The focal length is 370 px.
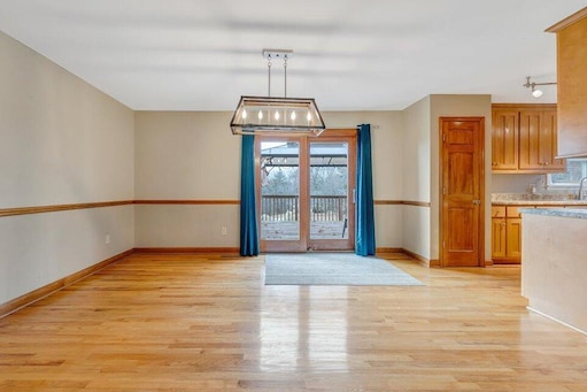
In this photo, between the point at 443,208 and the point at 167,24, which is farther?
the point at 443,208

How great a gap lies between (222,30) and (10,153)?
7.27ft

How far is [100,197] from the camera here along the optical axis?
4982 millimetres

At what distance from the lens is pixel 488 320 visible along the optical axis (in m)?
3.34

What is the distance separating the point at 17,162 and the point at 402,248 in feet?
18.6

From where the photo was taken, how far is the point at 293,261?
576 centimetres

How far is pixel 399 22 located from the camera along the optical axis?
3.07m

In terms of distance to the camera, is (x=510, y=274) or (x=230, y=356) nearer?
(x=230, y=356)

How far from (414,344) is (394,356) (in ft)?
0.98

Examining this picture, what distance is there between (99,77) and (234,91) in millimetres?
1717

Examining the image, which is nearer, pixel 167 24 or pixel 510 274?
pixel 167 24

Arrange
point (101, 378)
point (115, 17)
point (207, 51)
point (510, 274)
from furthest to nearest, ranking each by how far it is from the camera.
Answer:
point (510, 274), point (207, 51), point (115, 17), point (101, 378)

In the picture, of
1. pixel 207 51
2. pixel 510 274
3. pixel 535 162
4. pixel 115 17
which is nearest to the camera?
pixel 115 17

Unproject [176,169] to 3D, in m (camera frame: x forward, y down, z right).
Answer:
(6.32, -0.46, -2.06)

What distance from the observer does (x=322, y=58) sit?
3831 millimetres

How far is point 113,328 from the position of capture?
2.93 meters

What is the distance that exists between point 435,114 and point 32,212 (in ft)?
17.2

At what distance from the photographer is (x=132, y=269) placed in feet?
16.5

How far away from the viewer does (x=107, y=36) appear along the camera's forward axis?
10.4 ft

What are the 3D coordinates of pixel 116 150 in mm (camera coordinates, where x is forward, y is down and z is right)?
(5529, -713, -2749)

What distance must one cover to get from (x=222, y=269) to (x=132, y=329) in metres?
2.24

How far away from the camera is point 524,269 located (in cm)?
382

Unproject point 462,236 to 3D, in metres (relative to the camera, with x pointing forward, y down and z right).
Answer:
(5.59, 0.59, 2.45)
